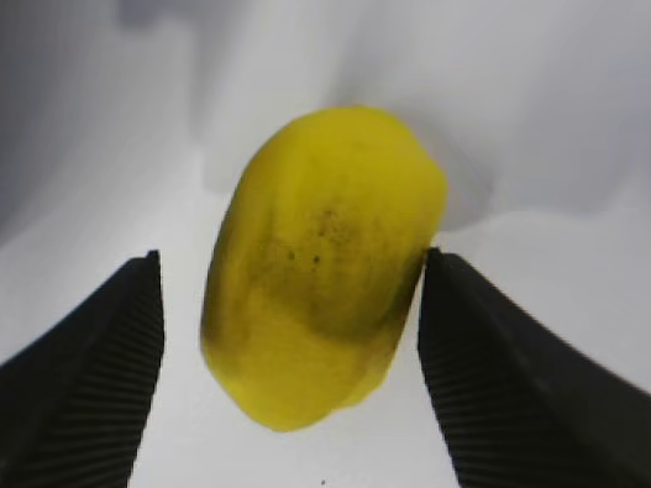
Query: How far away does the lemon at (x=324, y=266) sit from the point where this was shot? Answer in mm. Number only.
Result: 115
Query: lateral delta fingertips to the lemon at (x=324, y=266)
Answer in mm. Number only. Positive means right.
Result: 7
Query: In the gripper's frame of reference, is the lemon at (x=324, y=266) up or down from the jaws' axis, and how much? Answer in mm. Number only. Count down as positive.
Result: -9
